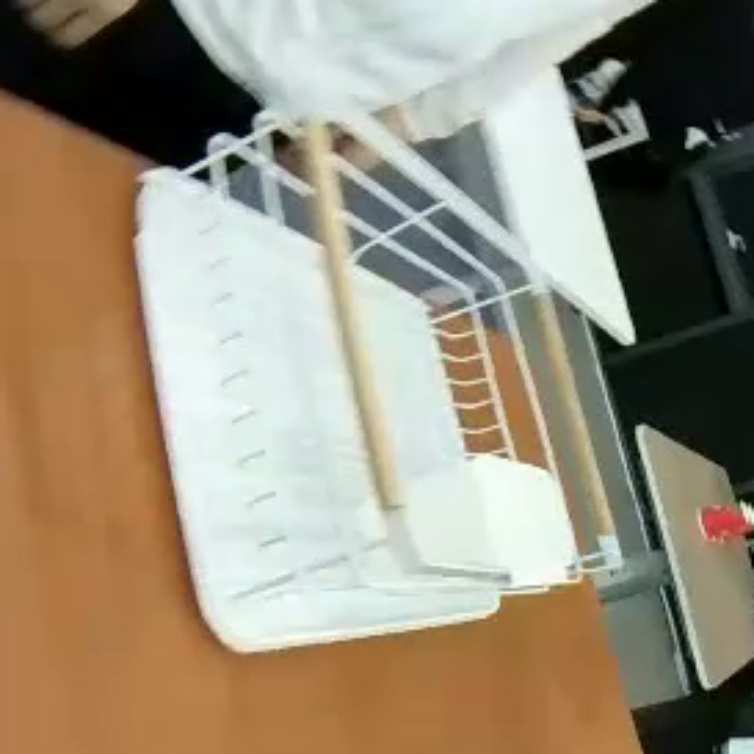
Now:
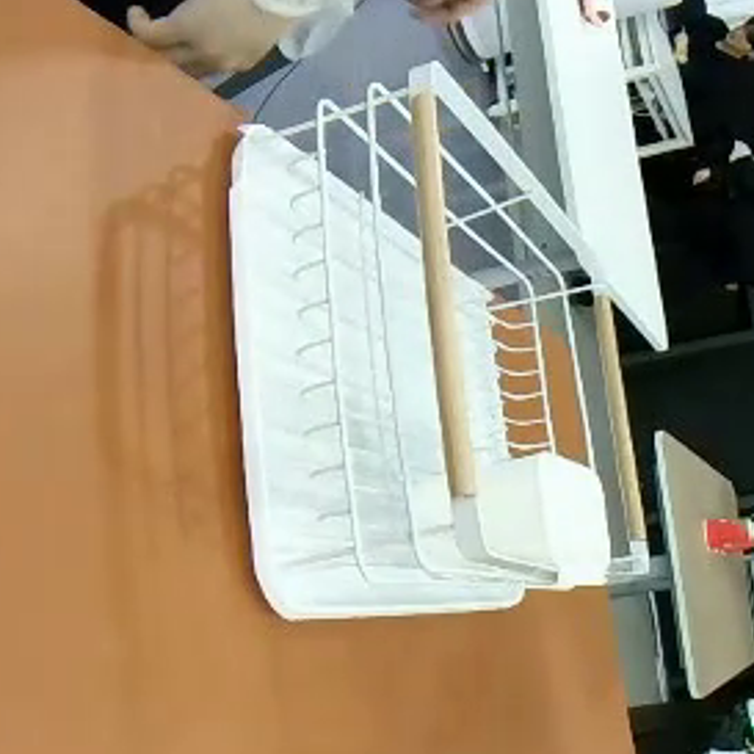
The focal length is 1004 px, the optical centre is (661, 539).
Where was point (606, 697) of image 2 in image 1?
[603, 698]
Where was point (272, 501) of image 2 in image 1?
[210, 536]
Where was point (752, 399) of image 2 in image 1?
[739, 383]
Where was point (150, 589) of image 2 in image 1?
[93, 636]
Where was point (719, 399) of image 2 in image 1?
[706, 388]
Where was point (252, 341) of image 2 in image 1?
[176, 382]
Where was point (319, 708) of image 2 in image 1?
[285, 736]
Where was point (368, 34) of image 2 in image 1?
hidden
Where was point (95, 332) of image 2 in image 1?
[11, 393]
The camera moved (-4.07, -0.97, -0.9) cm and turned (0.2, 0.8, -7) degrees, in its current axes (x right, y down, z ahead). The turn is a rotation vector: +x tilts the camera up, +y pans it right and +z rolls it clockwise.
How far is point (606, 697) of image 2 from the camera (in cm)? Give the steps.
Same point in image 1: (603, 698)
Lens distortion: small
Without the rotation = (603, 698) rotated by (-0.2, -0.8, 7) degrees = (570, 693)
Parallax in x = 570 - 606 = -36 px
Pixels from centre = 570 - 661 = -91 px
Depth = (focal length * move right - pixels from centre * move ahead) / parallax = (1004 * (-4.07) - (-91) * (-0.9)) / (-36) = (-4086.28 - 81.9) / (-36) = -4168.18 / (-36) = 115.8 cm
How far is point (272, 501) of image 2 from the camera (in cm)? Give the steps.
Same point in image 1: (210, 536)
Lens distortion: too large to triangulate
Depth ≈ 54.8 cm
